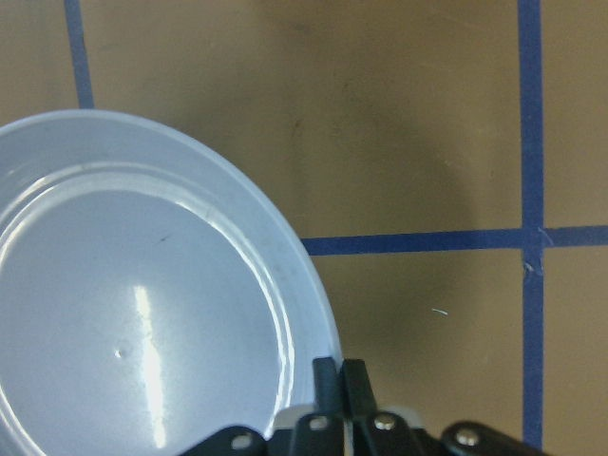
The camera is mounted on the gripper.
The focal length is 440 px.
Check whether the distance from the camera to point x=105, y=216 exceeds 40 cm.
nope
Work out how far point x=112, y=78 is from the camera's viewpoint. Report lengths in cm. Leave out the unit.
24.9
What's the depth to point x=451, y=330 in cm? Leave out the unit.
23.3
